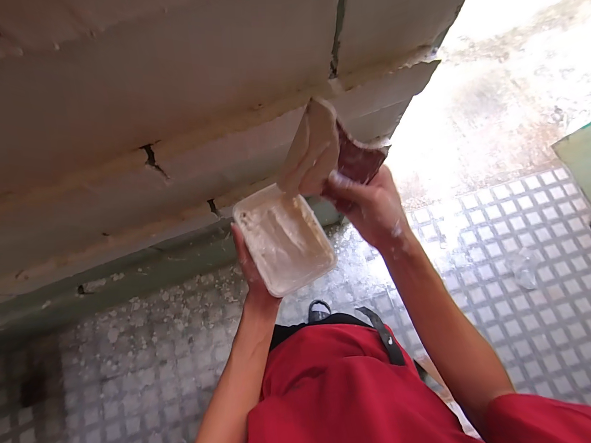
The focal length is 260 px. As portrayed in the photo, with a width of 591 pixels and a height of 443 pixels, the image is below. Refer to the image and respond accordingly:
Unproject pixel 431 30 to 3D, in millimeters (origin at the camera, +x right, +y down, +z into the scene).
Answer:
(221, -312, 421)

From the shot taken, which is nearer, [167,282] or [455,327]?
[455,327]

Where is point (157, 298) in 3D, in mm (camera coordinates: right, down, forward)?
(-783, 435, 1457)

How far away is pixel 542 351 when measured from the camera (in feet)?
4.388

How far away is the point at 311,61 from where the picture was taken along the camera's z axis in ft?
1.302

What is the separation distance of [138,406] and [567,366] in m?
2.212

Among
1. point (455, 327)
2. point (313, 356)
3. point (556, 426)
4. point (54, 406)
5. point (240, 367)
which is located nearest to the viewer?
point (556, 426)

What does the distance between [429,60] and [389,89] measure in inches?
2.89

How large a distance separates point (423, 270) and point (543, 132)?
194.1cm

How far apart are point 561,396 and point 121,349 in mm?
2279

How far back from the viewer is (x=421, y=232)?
1.514 meters

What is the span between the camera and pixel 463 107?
160.8 centimetres

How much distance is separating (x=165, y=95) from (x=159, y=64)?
0.131 feet

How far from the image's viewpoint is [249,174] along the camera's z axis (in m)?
0.653

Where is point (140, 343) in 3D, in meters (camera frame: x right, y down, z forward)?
(-0.837, 0.665, 1.390)

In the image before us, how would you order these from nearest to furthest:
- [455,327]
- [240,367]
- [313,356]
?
1. [455,327]
2. [240,367]
3. [313,356]

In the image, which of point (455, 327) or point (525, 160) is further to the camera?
point (525, 160)

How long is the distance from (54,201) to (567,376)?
2185 mm

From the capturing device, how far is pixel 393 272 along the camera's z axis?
13.35 inches

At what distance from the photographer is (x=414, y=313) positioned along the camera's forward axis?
0.350 m

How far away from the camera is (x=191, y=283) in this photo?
58.57 inches

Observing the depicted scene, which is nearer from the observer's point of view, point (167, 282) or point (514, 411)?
point (514, 411)

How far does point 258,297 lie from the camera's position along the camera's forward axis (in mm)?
413
